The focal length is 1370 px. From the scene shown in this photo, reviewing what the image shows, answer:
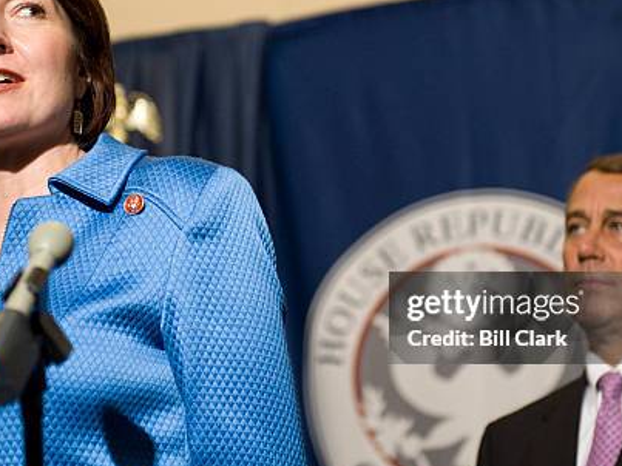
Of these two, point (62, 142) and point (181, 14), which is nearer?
point (62, 142)

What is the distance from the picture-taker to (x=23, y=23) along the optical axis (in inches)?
65.5

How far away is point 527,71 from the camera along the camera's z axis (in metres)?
4.46

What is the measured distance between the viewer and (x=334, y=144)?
466 centimetres

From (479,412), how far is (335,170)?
97 cm

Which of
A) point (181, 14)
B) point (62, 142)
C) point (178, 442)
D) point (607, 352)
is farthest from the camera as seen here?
point (181, 14)

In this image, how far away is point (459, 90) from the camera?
14.9ft

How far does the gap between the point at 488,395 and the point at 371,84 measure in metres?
1.15

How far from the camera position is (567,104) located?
4385 mm

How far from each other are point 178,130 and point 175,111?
76 mm

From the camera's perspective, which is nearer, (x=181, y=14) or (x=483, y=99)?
(x=483, y=99)

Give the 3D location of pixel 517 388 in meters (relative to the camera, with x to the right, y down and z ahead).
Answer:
(0.63, 0.47, 4.19)

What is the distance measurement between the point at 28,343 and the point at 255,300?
1.30 ft

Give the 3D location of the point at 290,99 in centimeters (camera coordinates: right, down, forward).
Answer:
(-7, -47, 479)

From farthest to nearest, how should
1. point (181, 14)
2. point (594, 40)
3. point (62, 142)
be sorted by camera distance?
point (181, 14)
point (594, 40)
point (62, 142)

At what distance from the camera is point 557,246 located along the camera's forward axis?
422 centimetres

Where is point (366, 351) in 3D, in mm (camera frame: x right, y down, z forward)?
(176, 373, 4351)

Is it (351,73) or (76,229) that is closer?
(76,229)

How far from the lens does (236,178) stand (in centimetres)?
160

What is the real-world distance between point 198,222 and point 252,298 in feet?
0.36

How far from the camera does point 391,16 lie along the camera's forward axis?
4.69 meters

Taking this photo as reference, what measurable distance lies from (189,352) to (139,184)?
244 millimetres

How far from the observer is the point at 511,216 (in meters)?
4.33
